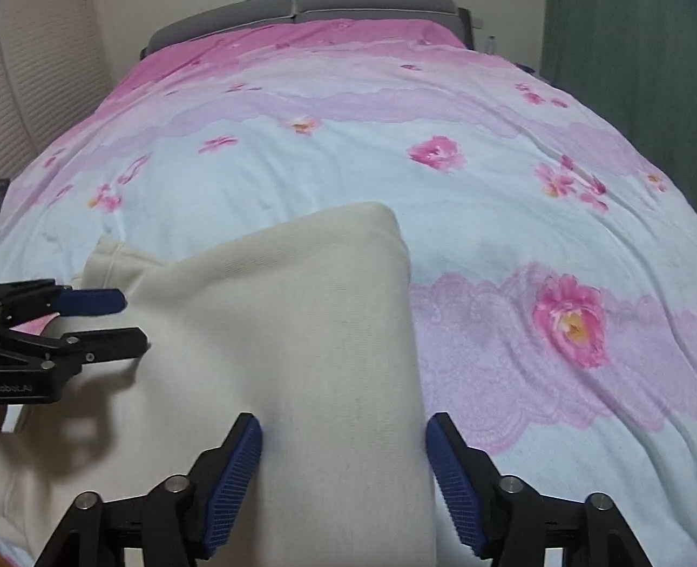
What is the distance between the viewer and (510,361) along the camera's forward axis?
0.180 metres

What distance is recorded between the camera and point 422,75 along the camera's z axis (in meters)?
0.573

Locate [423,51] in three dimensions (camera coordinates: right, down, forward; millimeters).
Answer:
(229, -725, 822)

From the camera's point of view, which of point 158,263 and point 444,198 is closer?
point 158,263

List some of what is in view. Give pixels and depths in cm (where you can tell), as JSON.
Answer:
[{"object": "floral quilt", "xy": [499, 216], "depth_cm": 27.2}, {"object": "grey headboard", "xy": [305, 5]}]

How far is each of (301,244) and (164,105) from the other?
28.03 inches

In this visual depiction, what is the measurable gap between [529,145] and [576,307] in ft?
0.913

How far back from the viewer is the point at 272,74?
646 mm

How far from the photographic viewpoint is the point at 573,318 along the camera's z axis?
0.658 ft

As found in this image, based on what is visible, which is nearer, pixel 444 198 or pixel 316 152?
pixel 444 198

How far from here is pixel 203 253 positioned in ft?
0.574

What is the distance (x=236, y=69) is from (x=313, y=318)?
946 mm

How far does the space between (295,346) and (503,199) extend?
25.9 cm

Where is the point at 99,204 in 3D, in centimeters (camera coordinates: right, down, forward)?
(-32.4, -11.7, 33.7)

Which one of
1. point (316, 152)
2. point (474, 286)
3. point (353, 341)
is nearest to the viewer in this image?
point (353, 341)

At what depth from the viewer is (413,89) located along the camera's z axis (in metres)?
0.493

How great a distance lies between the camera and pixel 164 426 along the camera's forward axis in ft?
0.437

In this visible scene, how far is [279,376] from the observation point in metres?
0.127
